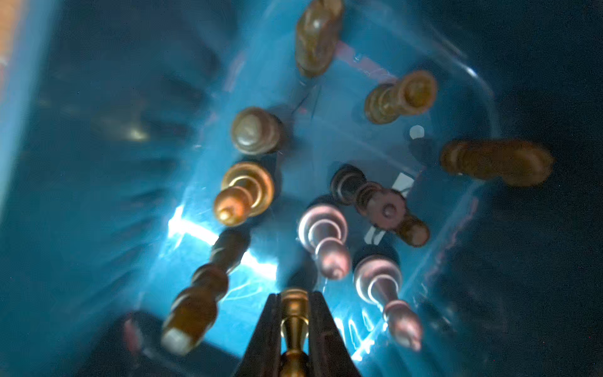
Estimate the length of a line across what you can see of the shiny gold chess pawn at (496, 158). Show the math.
Physical span: about 1.4 cm
Endpoints: (493, 177), (500, 139)
Apparent span = sqrt((500 - 493)^2 + (177 - 139)^2) = 39 px
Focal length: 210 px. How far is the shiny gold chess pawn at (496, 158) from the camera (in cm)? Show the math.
Depth = focal length * physical span / apparent span = 210 * 1.4 / 39 = 7.5 cm
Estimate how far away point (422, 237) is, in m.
0.089
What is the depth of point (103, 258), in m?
0.086
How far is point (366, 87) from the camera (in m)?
0.102
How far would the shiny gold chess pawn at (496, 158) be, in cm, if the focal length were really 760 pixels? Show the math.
Depth = focal length * physical span / apparent span = 760 * 1.4 / 39 = 27.3 cm
